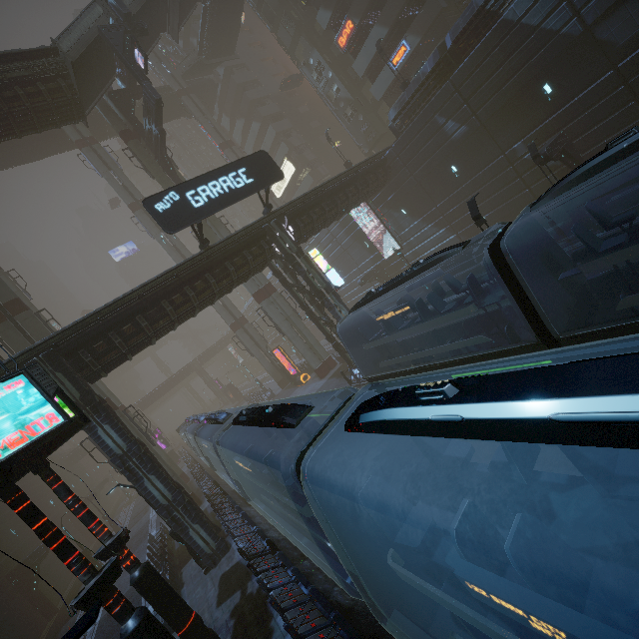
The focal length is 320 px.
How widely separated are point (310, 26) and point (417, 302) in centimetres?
4252

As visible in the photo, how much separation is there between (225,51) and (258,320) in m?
42.4

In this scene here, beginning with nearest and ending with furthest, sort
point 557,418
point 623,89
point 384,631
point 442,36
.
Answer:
point 557,418 → point 384,631 → point 623,89 → point 442,36

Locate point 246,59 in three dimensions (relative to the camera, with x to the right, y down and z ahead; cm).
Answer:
(-1142, -4047, 4972)

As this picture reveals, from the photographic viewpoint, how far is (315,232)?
76.7ft

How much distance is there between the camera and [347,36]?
1264 inches

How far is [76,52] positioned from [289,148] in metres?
29.8

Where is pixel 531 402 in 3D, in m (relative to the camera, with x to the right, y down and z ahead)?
(1.46, 0.57, 2.20)

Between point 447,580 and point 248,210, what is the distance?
77726 mm

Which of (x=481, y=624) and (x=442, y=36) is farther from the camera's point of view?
(x=442, y=36)

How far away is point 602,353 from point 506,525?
5604mm

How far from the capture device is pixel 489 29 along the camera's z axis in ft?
60.3

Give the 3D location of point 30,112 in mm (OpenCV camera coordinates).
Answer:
(-19366, -13881, 21406)

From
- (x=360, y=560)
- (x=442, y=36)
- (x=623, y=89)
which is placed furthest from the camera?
(x=442, y=36)

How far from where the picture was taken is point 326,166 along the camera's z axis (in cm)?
5097

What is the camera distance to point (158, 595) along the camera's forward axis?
8312 mm

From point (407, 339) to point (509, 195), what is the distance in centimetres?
1494

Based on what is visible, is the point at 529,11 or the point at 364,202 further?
the point at 364,202

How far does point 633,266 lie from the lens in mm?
7270

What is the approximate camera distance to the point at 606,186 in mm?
18844

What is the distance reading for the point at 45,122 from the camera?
2250 cm

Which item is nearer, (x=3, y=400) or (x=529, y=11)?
(x=3, y=400)

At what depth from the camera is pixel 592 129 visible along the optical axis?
1773cm
